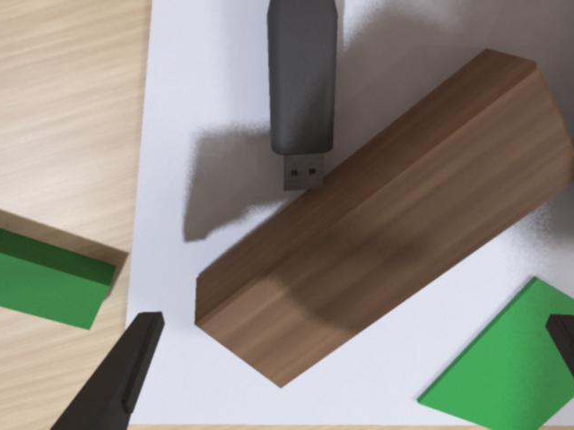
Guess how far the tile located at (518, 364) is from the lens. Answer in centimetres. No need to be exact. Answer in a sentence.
The tile located at (518, 364) appears at a camera distance of 19 centimetres.
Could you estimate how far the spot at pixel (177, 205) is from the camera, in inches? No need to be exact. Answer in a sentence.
The estimated depth of the spot at pixel (177, 205) from the camera is 5 inches.
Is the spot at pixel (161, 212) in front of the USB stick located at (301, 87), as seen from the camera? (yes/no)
No
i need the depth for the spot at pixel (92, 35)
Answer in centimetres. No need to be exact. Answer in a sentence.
In this image, the depth of the spot at pixel (92, 35) is roughly 11 centimetres.
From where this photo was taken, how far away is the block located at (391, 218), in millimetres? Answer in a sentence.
The block located at (391, 218) is at a depth of 121 millimetres.
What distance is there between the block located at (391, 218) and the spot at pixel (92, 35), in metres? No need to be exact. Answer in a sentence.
A straight line from the block located at (391, 218) to the spot at pixel (92, 35) would be 0.09 metres long.
